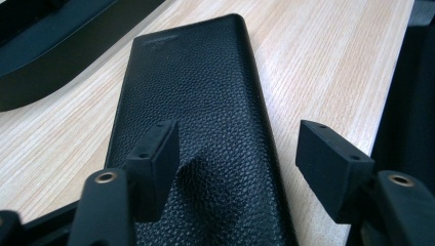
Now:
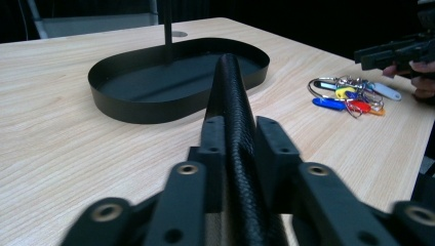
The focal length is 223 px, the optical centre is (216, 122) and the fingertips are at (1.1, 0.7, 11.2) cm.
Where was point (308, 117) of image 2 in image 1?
[245, 7]
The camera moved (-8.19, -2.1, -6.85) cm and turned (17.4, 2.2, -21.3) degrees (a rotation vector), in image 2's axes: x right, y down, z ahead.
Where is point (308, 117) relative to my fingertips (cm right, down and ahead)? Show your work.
Same point in image 1: (245, 7)
Lens distortion: small
Corrected for the turn = (245, 7) rotated by (-17.4, -2.2, 21.3) degrees = (258, 97)
Parallax in x = 258 - 308 = -50 px
Pixels from centre = 258 - 216 = 42 px
Depth = (focal length * move right - pixels from centre * move ahead) / parallax = (223 * (-8.19) - 42 * (-6.85)) / (-50) = (-1826.37 - (-287.7)) / (-50) = -1538.67 / (-50) = 30.8 cm
Right of the camera = (x - centre x) * depth / focal length = (308 - 216) * 30.8 / 223 = 12.7 cm
Down from the camera = (y - centre y) * depth / focal length = (117 - 122) * 30.8 / 223 = -0.7 cm
Offset = (right, down, depth) - fingertips = (12.7, -0.7, 30.8) - (1.1, 0.7, 11.2) = (11.6, -1.4, 19.6) cm
If I closed now, would that point be between the fingertips? no
